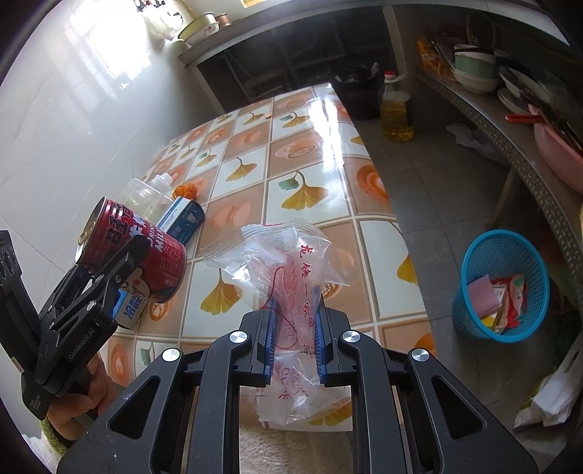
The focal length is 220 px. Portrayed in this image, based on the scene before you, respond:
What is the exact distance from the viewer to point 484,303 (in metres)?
0.382

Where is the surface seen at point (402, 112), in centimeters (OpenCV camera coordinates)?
(46.3, -56.3, 80.1)

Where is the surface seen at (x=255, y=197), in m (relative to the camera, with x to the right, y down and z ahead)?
(-0.053, -0.053, 0.274)

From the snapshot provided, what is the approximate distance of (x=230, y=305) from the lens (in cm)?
19.9

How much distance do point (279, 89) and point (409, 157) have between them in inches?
42.26

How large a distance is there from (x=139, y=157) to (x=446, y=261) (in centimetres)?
104.1

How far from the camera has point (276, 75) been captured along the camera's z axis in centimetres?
124.8

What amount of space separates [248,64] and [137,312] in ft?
5.355

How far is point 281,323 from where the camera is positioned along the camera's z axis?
10.5 cm

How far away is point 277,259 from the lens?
0.371 feet

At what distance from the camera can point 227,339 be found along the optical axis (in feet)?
0.239

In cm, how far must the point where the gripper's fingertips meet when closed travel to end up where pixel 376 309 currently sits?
6.4

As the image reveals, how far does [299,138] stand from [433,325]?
558 millimetres

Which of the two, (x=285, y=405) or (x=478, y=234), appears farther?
(x=478, y=234)

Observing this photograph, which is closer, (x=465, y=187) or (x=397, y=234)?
(x=397, y=234)

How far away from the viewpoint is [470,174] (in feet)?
2.234

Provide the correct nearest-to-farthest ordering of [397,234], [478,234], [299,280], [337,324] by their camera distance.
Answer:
[337,324] → [299,280] → [397,234] → [478,234]

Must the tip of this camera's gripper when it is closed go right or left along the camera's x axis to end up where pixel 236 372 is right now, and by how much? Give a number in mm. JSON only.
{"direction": "left", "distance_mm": 21}

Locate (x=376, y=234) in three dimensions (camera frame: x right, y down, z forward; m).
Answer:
(0.070, -0.005, 0.191)

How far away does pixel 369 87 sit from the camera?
914 millimetres

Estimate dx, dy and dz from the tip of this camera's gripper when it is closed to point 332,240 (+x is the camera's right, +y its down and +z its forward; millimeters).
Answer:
(30, -36, 70)

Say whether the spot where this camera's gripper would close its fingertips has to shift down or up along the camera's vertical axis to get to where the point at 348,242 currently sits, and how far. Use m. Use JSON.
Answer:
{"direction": "up", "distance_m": 0.034}

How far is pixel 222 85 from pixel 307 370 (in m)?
1.499

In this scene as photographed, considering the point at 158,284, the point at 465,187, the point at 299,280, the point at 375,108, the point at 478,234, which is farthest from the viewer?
the point at 375,108

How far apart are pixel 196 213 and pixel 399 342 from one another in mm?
273

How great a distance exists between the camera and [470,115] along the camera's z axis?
0.420 meters

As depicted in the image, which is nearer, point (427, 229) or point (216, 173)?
point (216, 173)
